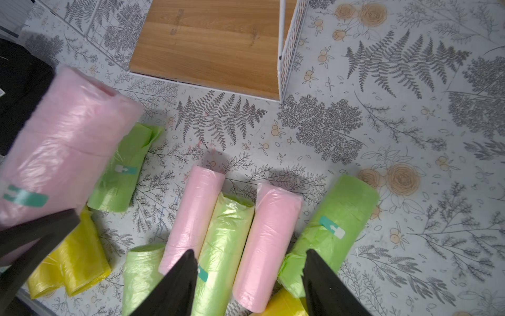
For the tool tip to get to the light green roll at pixel <142, 277>, move it fourteen centimetres left, fifteen centimetres down and eight centimetres forward.
Looking down the gripper's axis, the fingertips are behind the pink plastic roll at pixel <277, 203> by eleven centimetres.
To be in line with the pink plastic roll at pixel <277, 203>, the fingertips should slide three centimetres right.
